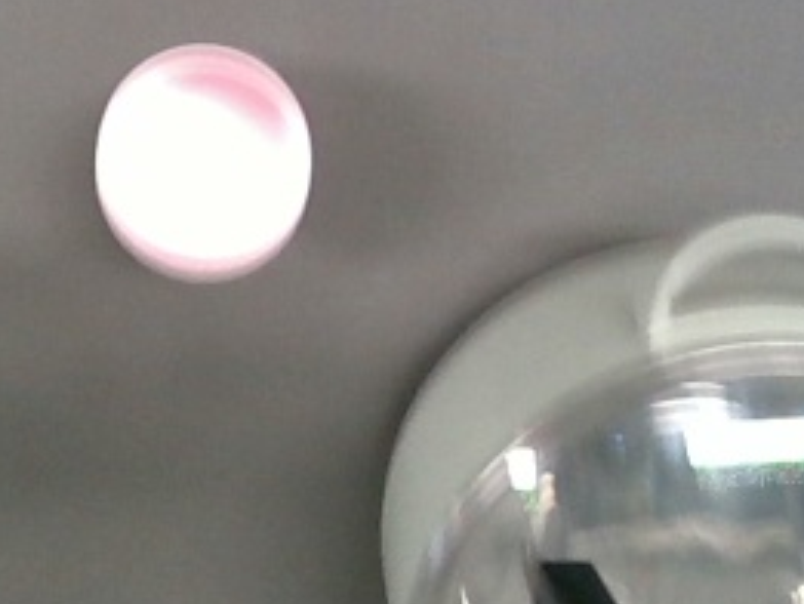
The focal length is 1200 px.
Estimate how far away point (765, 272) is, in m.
0.395
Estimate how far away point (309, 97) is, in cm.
49.6
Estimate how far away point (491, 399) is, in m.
0.420
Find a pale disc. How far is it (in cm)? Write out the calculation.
Location: (204, 164)
Edges: (93, 163), (312, 163)
Apparent size = 312 - 93 = 219 px
Actual size ≈ 8.4 cm
Distance = focal length * actual size / apparent size = 1200 * 8.4 / 219 = 46.0 cm
